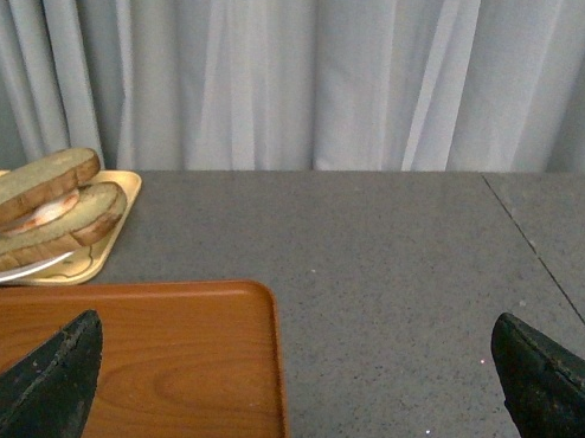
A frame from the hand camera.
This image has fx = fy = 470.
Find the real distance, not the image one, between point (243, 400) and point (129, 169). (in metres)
0.431

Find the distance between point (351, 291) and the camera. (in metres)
0.468

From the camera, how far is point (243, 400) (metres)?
0.359

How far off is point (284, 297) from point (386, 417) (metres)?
0.147

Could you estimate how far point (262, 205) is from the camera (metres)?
0.597

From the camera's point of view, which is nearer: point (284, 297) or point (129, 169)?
point (284, 297)

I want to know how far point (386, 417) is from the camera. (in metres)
0.356

